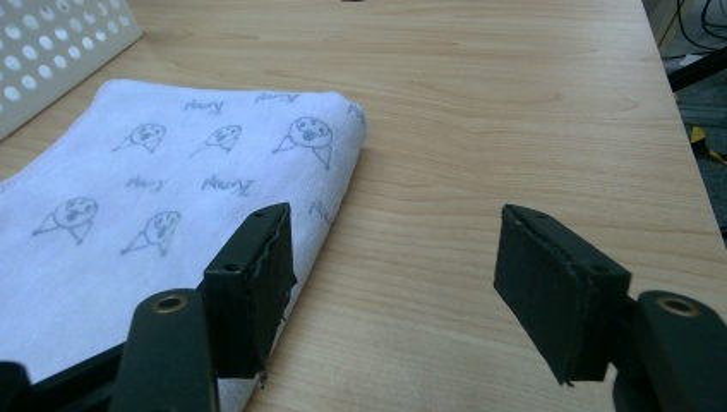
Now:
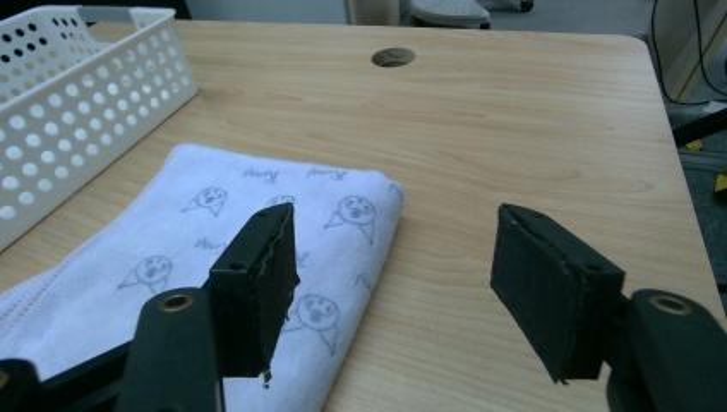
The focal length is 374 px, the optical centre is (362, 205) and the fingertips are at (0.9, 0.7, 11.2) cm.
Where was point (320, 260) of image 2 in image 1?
[267, 187]
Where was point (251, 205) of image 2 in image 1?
[193, 138]
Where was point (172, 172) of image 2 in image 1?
[102, 110]
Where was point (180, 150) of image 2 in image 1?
[112, 85]
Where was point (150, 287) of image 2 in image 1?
[71, 231]
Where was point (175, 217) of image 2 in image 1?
[104, 156]
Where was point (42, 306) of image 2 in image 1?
out of view
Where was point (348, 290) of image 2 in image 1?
[301, 220]
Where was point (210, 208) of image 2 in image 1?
[145, 145]
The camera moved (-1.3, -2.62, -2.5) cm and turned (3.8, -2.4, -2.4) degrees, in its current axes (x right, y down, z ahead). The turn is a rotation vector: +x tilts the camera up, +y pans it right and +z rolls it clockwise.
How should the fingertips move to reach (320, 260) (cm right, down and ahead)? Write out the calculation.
In image 1: (267, 187)
Lens distortion: small
Corrected for the turn = (267, 187) rotated by (-3.8, 2.4, 2.4) degrees = (284, 208)
Shift in y = 208 - 260 = -52 px
Pixels from centre = 208 - 205 = 3 px
Depth = (focal length * move down - pixels from centre * move ahead) / shift = (374 * (-2.62) - 3 * (-2.5)) / (-52) = (-979.88 - (-7.5)) / (-52) = -972.38 / (-52) = 18.7 cm
Right of the camera = (x - centre x) * depth / focal length = (320 - 362) * 18.7 / 374 = -2.1 cm
Down from the camera = (y - centre y) * depth / focal length = (260 - 205) * 18.7 / 374 = 2.8 cm
Offset = (right, down, depth) - fingertips = (-2.1, 2.8, 18.7) - (0.9, 0.7, 11.2) = (-3.0, 2.1, 7.5) cm
Between the fingers? no
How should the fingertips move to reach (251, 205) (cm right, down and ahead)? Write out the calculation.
In image 1: (193, 138)
Lens distortion: small
Corrected for the turn = (193, 138) rotated by (-3.8, 2.4, 2.4) degrees = (215, 158)
Shift in y = 158 - 205 = -47 px
Pixels from centre = 158 - 205 = -47 px
Depth = (focal length * move down - pixels from centre * move ahead) / shift = (374 * (-2.62) - (-47) * (-2.5)) / (-47) = (-979.88 - 117.5) / (-47) = -1097.38 / (-47) = 23.3 cm
Right of the camera = (x - centre x) * depth / focal length = (251 - 362) * 23.3 / 374 = -6.9 cm
Down from the camera = (y - centre y) * depth / focal length = (205 - 205) * 23.3 / 374 = 0.0 cm
Offset = (right, down, depth) - fingertips = (-6.9, 0.0, 23.3) - (0.9, 0.7, 11.2) = (-7.8, -0.7, 12.1) cm
Between the fingers? no
